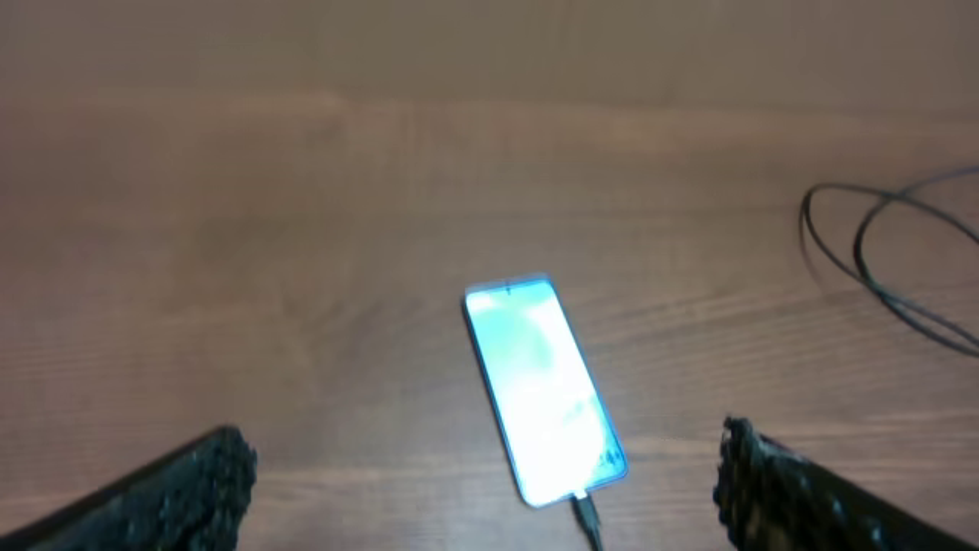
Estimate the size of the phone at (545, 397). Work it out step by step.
Physical size: about 16.8 cm
Opposite edges: (504, 280), (579, 492)
Size in pixels = sqrt((579 - 504)^2 + (492 - 280)^2) = 225 px
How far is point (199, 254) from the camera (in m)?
0.390
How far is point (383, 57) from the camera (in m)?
0.499
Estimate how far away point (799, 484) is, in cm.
7.3
